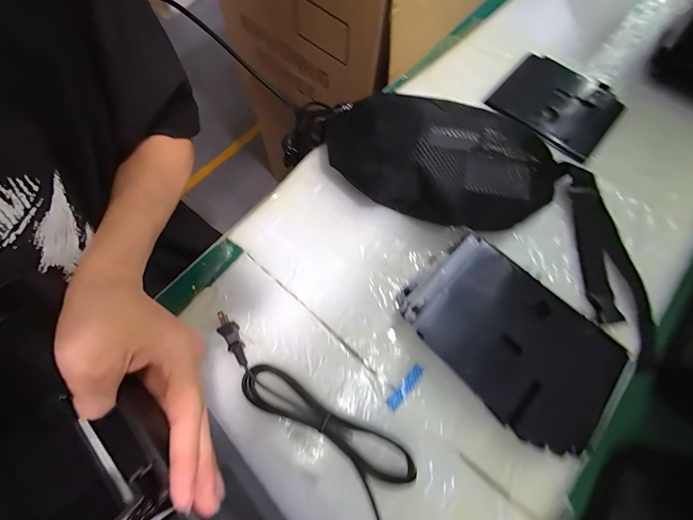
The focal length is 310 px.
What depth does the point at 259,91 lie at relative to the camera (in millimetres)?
781

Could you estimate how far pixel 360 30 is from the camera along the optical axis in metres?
0.432

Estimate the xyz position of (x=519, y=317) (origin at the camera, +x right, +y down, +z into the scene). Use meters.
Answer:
(0.162, 0.054, 0.295)

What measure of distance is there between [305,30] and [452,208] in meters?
0.399

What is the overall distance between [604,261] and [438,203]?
229 mm

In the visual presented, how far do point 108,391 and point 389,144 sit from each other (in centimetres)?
31.0

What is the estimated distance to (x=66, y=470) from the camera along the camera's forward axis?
30.9cm

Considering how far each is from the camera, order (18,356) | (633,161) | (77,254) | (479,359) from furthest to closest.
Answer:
1. (633,161)
2. (18,356)
3. (479,359)
4. (77,254)

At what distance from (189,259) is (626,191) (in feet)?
1.795

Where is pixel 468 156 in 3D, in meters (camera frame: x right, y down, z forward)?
(0.129, -0.109, 0.331)

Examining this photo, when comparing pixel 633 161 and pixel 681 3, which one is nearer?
pixel 633 161

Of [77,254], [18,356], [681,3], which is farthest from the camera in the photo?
[681,3]

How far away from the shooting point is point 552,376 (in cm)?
28.2

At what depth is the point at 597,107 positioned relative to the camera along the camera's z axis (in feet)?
1.451

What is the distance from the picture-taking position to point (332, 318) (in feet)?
1.111

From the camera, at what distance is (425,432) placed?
0.993ft

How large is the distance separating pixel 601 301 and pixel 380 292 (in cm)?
23.7

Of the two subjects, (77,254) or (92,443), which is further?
(92,443)

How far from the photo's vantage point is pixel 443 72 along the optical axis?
0.532 meters

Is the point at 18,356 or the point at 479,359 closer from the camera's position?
the point at 479,359

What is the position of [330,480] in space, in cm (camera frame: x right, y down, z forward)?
(-1.5, 20.3, 28.8)

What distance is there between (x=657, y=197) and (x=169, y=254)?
608 millimetres

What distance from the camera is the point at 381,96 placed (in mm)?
331
